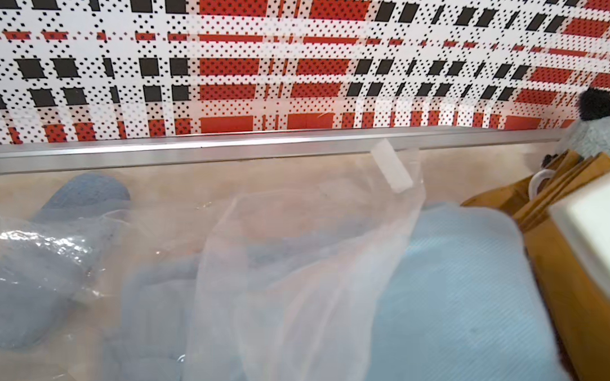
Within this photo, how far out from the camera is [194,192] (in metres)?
0.41

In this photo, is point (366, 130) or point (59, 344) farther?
point (366, 130)

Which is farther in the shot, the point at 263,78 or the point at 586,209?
the point at 263,78

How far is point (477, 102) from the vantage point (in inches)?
23.94

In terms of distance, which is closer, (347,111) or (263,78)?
(263,78)

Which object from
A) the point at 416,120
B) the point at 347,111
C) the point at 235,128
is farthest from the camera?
the point at 416,120

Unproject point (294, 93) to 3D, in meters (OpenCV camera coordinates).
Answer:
(-0.015, -0.116, 0.504)

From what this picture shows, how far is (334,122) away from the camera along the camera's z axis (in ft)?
1.84

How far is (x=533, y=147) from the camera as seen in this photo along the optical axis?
59.9 centimetres

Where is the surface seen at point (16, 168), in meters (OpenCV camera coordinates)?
(-0.314, -0.022, 0.399)

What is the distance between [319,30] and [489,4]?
210 mm

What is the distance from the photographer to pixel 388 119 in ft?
1.89

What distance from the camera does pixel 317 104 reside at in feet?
1.73

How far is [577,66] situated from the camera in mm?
594

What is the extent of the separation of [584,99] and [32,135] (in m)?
0.69

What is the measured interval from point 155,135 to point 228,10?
6.85 inches

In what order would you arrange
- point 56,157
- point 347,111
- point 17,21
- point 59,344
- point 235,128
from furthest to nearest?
point 347,111 → point 235,128 → point 56,157 → point 17,21 → point 59,344

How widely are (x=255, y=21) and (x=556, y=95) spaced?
497 mm

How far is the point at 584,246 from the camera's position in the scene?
0.10 m

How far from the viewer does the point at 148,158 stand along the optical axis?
0.44 m

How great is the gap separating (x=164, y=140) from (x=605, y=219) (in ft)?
1.48

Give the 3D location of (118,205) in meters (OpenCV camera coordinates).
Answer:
(-0.178, 0.013, 0.351)

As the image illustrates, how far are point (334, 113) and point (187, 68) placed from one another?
21.2cm
